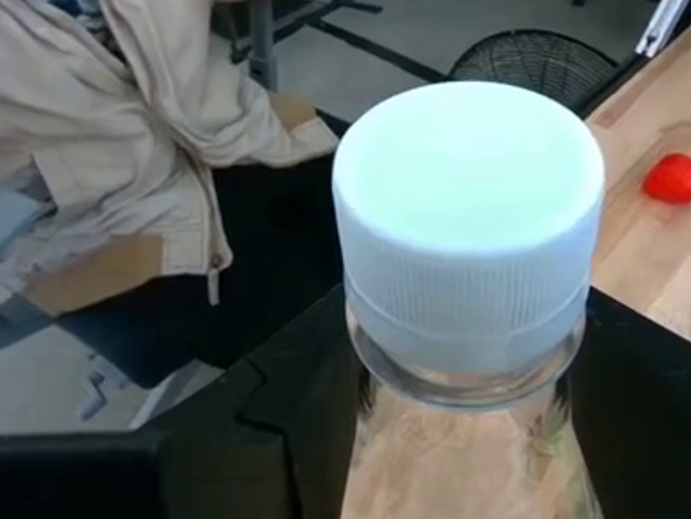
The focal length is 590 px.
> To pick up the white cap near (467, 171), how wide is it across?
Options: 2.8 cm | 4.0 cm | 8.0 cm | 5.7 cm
2.8 cm
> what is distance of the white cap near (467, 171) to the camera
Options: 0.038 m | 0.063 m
0.063 m
